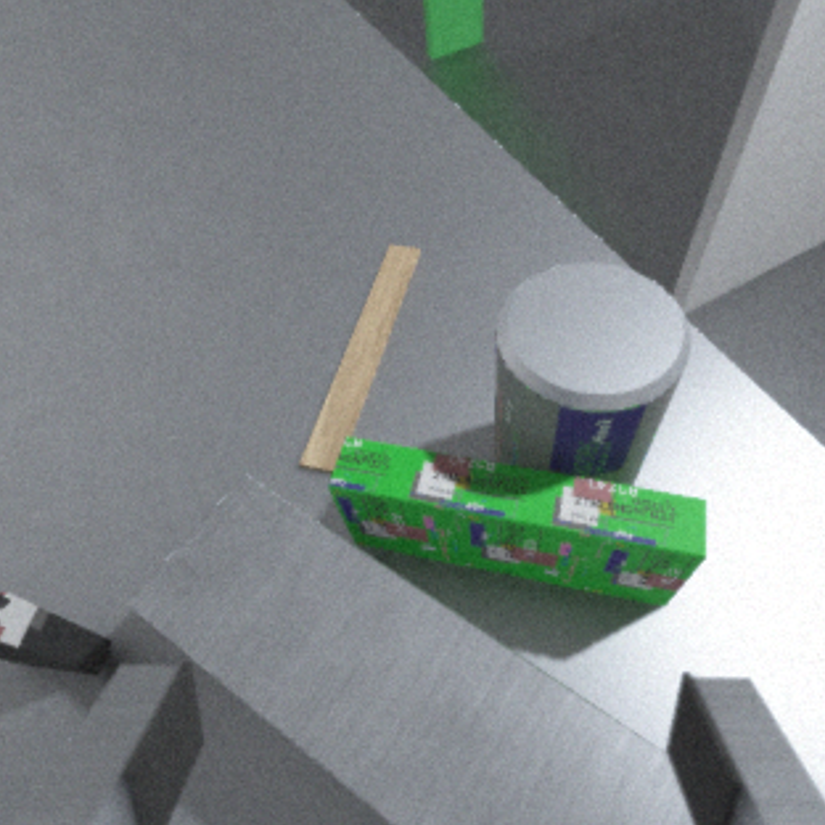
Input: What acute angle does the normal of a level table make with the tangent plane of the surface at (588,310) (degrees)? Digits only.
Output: 90
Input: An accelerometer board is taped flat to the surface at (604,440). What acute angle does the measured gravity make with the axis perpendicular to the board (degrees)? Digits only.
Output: 90
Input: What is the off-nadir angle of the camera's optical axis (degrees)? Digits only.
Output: 34
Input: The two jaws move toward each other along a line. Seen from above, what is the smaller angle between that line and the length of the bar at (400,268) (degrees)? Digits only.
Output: 77
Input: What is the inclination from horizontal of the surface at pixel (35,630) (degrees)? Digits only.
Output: 90
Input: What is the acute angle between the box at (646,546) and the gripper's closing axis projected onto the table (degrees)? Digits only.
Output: 12
